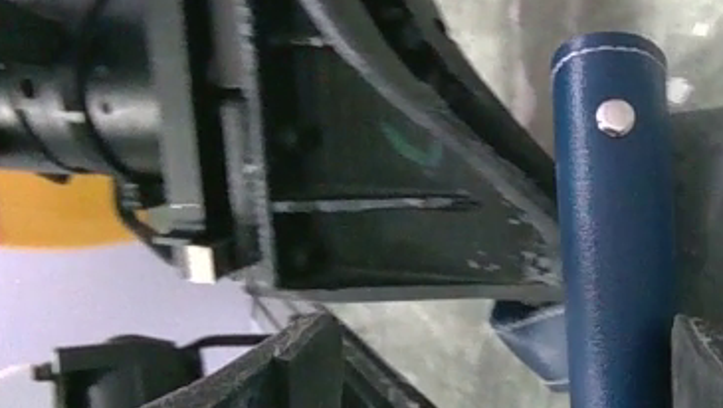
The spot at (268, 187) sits 0.211m from the camera.
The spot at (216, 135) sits 0.221m from the camera.
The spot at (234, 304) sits 0.804m from the camera.
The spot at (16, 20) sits 0.240m from the camera.
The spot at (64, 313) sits 0.758m from the camera.
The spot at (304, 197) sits 0.215m from the camera.
